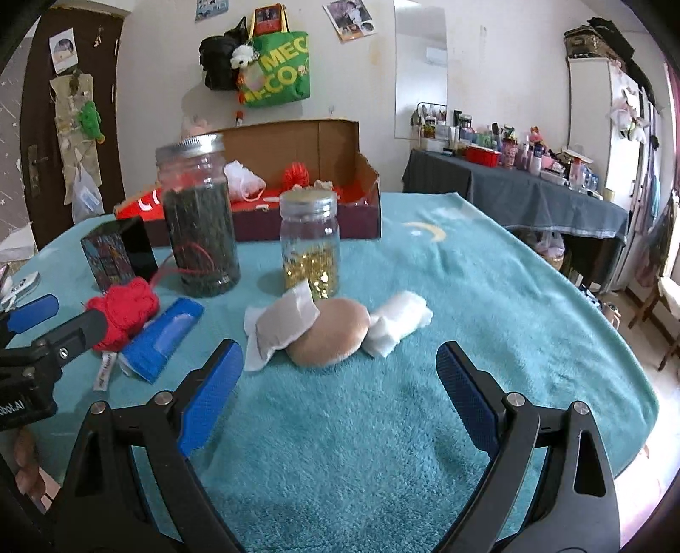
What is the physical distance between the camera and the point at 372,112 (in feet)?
3.857

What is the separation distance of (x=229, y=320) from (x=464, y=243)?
27.0 centimetres

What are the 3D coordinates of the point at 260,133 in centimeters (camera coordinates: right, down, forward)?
(-15.2, -27.1, 44.9)

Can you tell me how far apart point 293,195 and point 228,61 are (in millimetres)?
1215

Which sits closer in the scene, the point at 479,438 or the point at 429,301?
the point at 479,438

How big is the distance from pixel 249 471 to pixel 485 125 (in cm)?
168.7

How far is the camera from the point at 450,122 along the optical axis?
1180mm

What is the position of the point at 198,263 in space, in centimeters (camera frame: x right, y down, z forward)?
(-11.0, -0.7, 18.5)

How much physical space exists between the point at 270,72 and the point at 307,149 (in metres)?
0.805

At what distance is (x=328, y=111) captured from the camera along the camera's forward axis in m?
1.170

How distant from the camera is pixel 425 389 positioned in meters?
0.126

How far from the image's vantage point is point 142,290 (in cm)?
16.6

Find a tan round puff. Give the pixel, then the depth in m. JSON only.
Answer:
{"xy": [331, 331], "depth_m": 0.141}

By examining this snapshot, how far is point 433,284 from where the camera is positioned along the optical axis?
0.705ft

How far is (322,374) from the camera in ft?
0.454

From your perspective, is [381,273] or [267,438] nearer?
[267,438]

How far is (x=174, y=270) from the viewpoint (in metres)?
0.235

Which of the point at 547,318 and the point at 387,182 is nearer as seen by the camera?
the point at 547,318

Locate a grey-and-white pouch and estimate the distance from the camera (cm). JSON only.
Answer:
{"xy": [281, 325], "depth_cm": 14.3}
